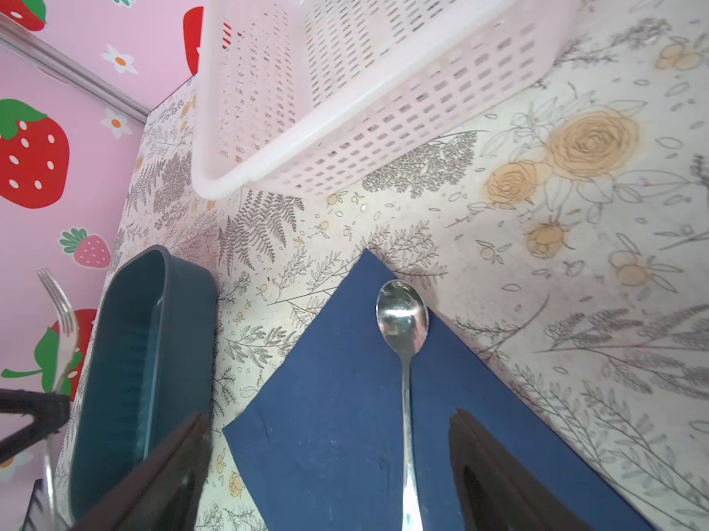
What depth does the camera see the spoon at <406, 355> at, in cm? About 20.0 cm
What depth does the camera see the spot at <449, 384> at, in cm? About 18.4 cm
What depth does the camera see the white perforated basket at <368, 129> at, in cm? About 18.4 cm
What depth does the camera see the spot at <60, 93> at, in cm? About 55.7 cm
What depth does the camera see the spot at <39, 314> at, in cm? About 50.6 cm
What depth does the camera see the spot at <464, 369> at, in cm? About 18.2 cm
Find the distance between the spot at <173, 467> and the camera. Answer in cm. About 7.1 cm
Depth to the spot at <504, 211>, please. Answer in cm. About 19.4 cm
